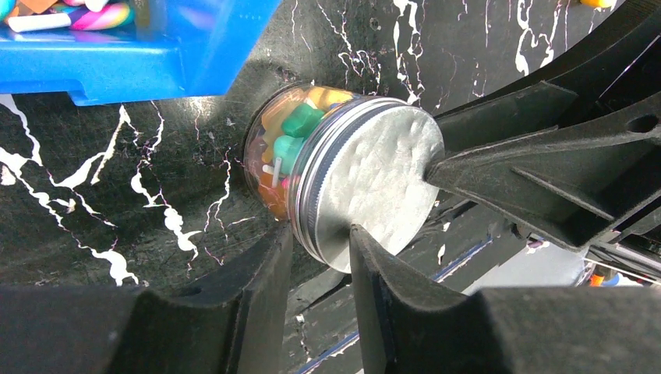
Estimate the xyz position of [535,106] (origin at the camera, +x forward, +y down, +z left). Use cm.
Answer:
(17.3, -4.4, -11.0)

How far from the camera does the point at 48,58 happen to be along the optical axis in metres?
0.081

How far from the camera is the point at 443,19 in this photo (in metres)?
0.224

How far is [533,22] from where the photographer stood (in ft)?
0.924

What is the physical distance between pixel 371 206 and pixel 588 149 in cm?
9.5

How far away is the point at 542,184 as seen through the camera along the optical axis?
5.96 inches

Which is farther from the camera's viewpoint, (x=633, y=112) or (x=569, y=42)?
(x=569, y=42)

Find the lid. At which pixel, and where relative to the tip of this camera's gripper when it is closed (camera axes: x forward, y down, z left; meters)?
[374,183], offset (-0.005, -0.021, -0.024)

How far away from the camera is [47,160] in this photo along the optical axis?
13.4cm

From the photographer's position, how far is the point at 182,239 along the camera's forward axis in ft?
0.592

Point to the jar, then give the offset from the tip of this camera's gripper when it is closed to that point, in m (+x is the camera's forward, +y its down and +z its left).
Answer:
(269, 167), offset (0.004, -0.028, 0.023)

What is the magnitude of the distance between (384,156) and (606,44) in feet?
0.394

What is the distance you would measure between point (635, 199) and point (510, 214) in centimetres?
4.7

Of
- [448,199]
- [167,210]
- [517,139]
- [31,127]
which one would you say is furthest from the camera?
[448,199]

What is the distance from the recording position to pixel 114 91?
0.299 ft

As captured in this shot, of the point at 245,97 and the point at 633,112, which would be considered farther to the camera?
the point at 245,97

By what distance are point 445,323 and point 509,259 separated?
0.478m

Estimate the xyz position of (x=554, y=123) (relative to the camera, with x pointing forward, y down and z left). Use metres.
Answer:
(0.179, -0.036, -0.124)

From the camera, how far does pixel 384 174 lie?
0.478 feet
